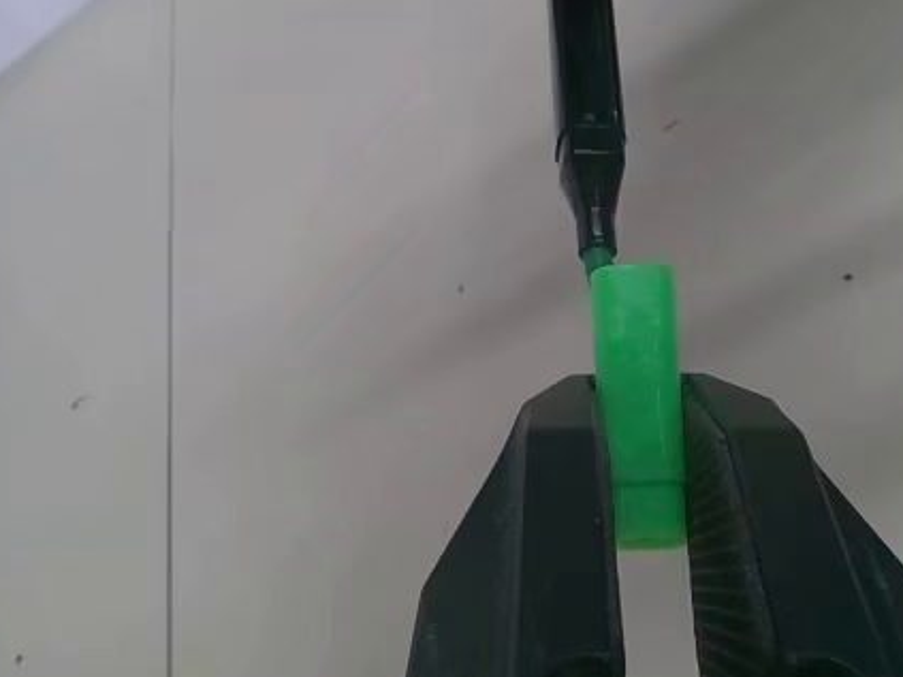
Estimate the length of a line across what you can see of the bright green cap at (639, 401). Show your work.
True span: about 3.2 cm
Endpoints: (631, 266), (649, 547)
Span in the image = sqrt((649 - 631)^2 + (547 - 266)^2) = 282 px
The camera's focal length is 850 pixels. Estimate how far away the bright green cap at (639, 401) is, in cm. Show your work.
Distance = focal length * true span / span in the image = 850 * 3.2 / 282 = 9.6 cm
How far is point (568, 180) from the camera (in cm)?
12.4
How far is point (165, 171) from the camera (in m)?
0.388
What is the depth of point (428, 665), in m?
0.062
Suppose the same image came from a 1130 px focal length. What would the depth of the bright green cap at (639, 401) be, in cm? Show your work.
Distance = focal length * true span / span in the image = 1130 * 3.2 / 282 = 12.8 cm
